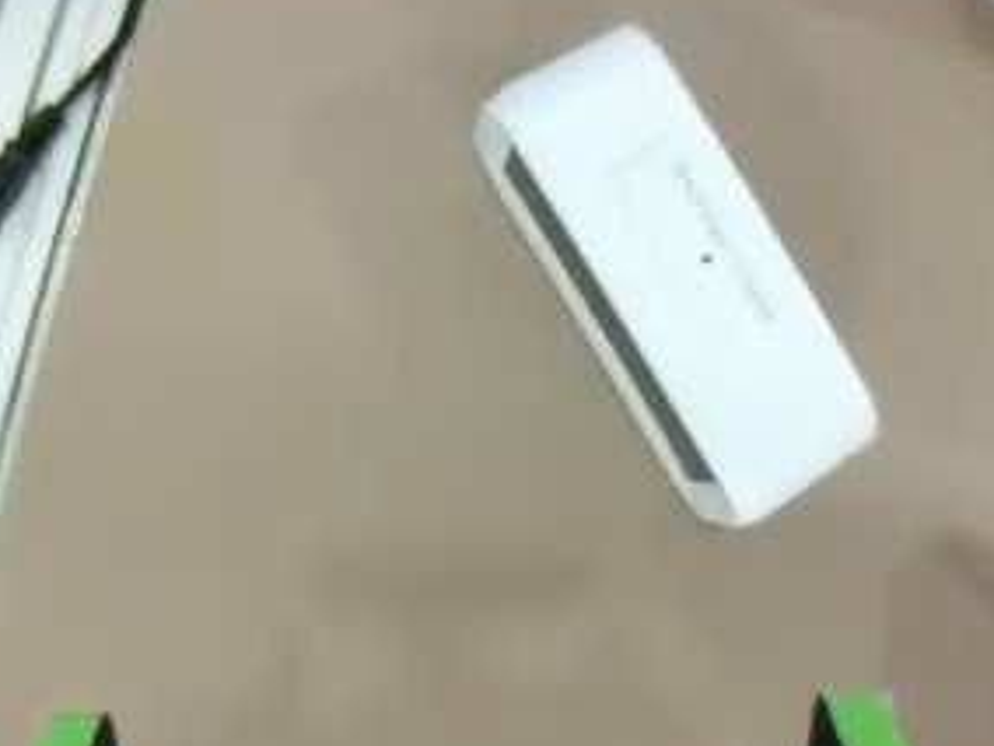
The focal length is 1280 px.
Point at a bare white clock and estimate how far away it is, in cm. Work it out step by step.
Location: (680, 323)
Opposite edges: (546, 64), (804, 489)
Size in the image = sqrt((804 - 546)**2 + (489 - 64)**2) = 497 px
Real size ~ 13.2 cm
Distance = focal length * real size / size in the image = 1280 * 13.2 / 497 = 34.0 cm
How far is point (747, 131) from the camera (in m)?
0.40
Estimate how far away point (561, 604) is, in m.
0.39
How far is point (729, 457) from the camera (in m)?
0.33
